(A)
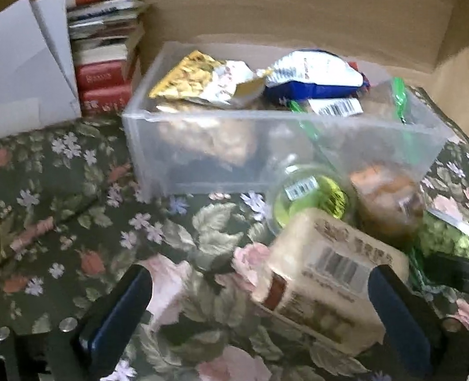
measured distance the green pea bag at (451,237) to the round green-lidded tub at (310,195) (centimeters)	9.2
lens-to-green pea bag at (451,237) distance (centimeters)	11.9
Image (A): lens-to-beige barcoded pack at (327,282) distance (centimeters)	11.5
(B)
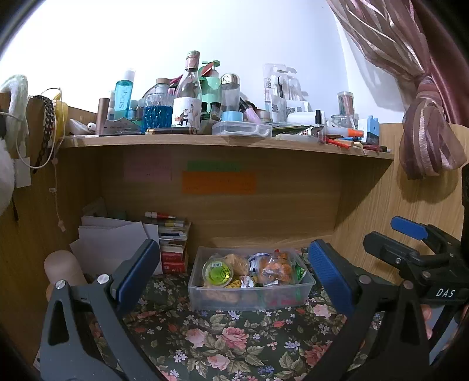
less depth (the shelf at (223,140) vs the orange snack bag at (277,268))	shelf
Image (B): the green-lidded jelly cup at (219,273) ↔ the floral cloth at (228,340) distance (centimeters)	13.3
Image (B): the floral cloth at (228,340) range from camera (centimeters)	23.5
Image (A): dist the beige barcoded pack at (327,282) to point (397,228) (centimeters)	6.3
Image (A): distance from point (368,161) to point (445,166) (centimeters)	16.6
